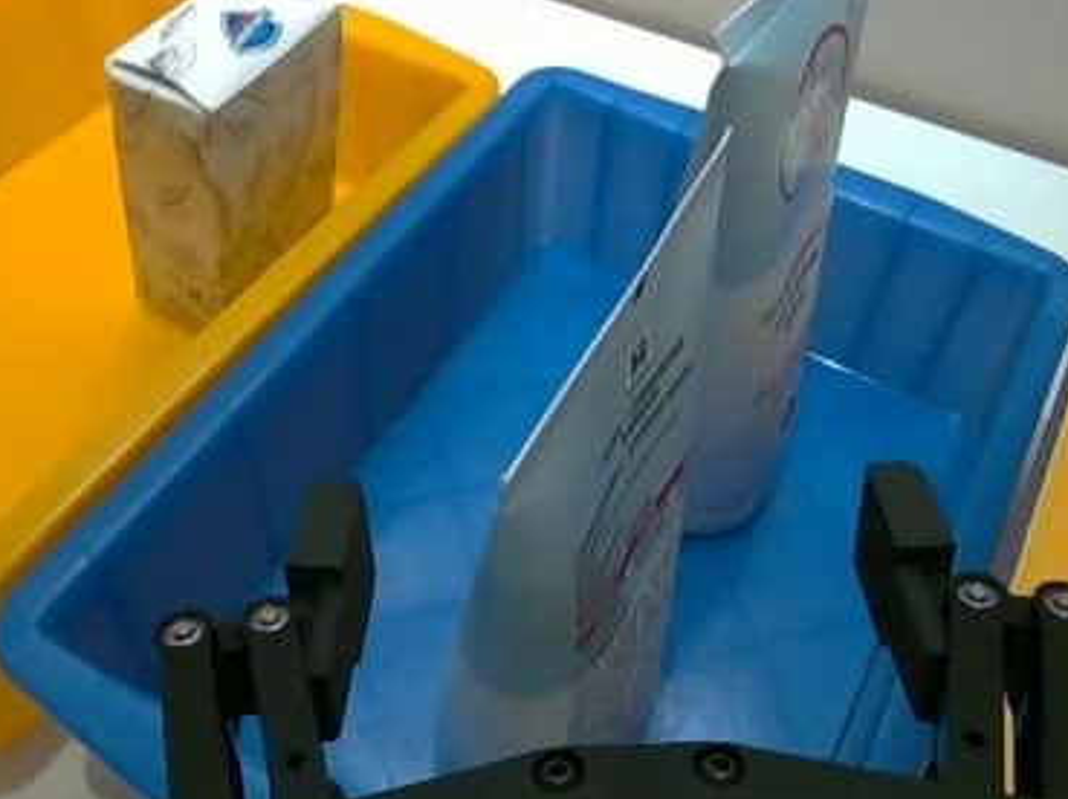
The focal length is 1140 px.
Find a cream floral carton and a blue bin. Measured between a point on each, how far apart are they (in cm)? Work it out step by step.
Cream floral carton: pixel (224, 131), depth: about 29.6 cm
Blue bin: pixel (224, 482), depth: about 27.3 cm
Offset across the image: about 9.0 cm
Depth offset = 29.6 - 27.3 = 2.3 cm
Total distance = sqrt(offset across the image^2 + depth offset^2) = sqrt(9.0^2 + 2.3^2) = 9.3 cm
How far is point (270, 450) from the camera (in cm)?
28.8
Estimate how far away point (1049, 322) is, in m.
0.313
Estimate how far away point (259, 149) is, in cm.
31.7
